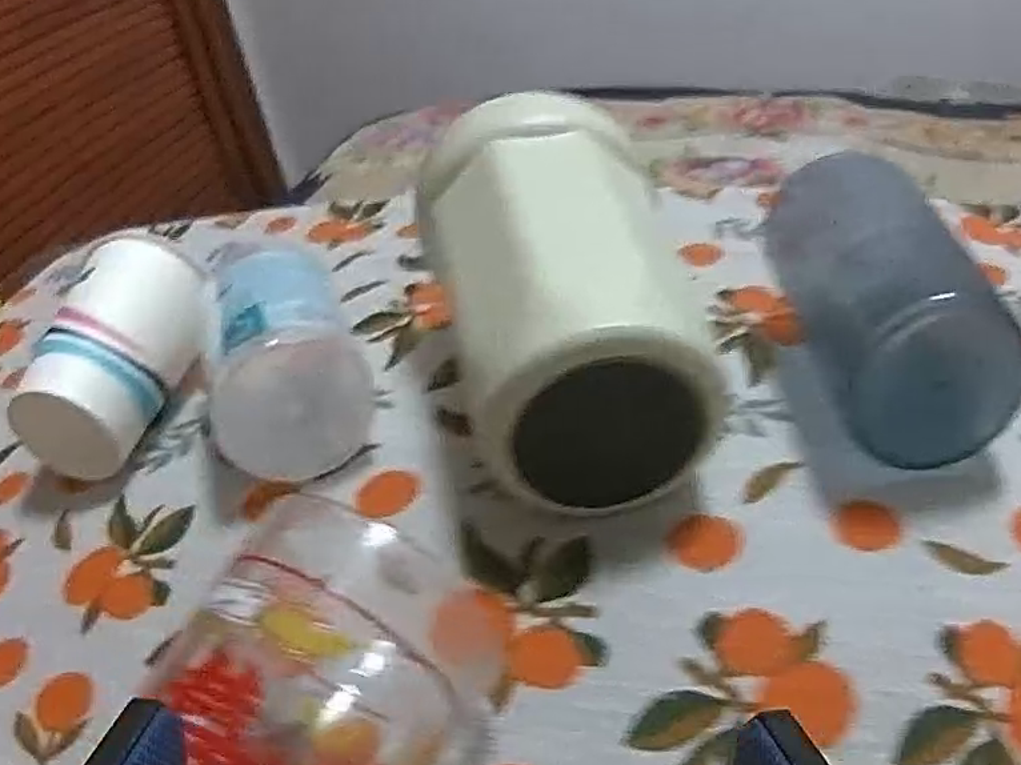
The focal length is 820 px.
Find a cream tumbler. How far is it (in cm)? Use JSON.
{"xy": [569, 315], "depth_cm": 19.5}
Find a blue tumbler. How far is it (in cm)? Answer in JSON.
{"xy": [896, 315], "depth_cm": 19.6}
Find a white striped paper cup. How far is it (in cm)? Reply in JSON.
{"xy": [107, 375], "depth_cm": 27.7}
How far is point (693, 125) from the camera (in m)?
1.154
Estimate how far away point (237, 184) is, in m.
1.307
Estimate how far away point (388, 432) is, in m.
0.285
